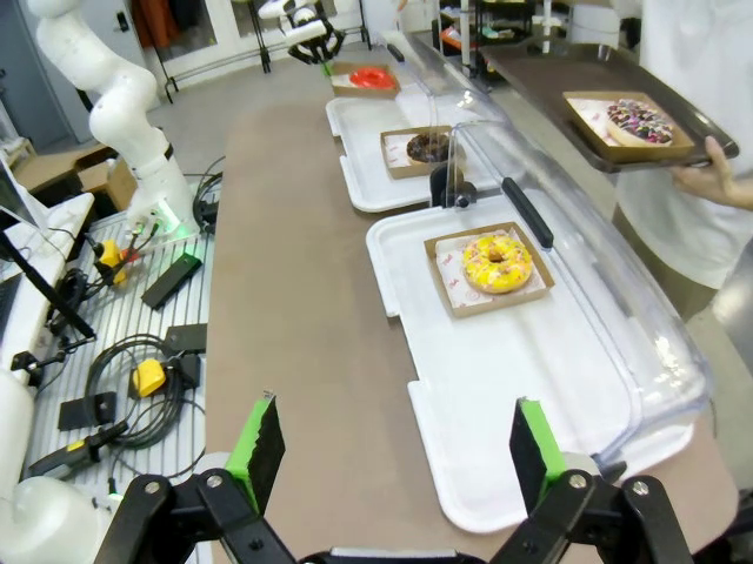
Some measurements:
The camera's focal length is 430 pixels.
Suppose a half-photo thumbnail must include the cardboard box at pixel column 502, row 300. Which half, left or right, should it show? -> right
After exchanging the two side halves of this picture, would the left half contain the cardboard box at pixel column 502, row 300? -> yes
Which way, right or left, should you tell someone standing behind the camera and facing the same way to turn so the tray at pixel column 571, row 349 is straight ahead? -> right
